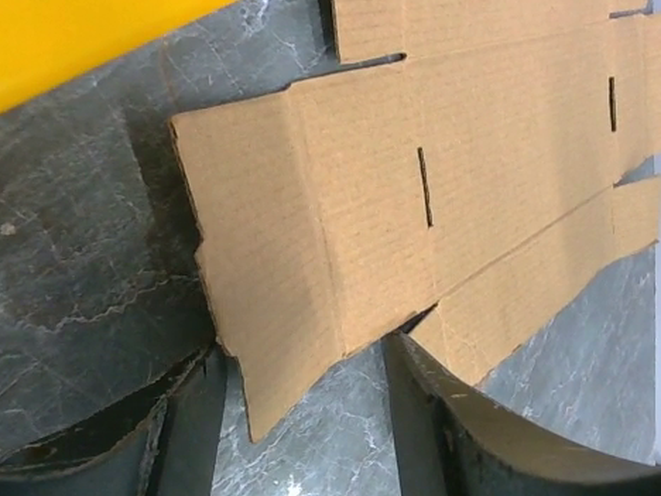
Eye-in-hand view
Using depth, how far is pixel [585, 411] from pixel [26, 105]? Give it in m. Approx. 0.348m
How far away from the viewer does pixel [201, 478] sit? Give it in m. Approx. 0.112m
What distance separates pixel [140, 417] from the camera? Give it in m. Approx. 0.087m
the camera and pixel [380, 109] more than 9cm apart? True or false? True
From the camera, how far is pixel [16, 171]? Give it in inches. Approx. 4.5in
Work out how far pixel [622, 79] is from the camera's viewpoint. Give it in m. Approx. 0.325m
